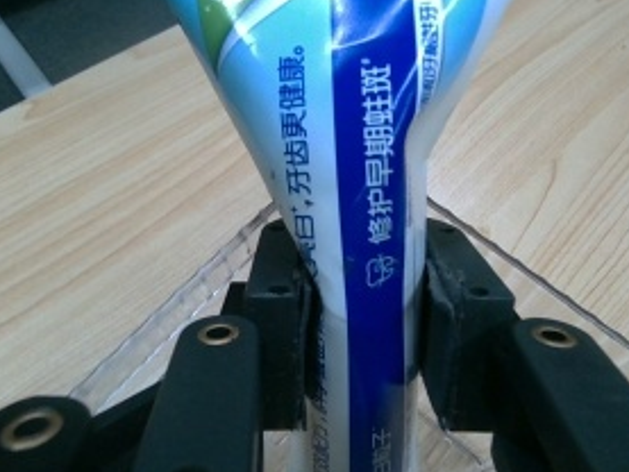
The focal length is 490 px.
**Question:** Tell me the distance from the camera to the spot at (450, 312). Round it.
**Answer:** 0.08m

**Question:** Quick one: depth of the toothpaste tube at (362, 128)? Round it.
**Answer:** 0.07m

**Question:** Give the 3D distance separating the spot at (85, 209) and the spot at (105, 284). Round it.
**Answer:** 0.05m

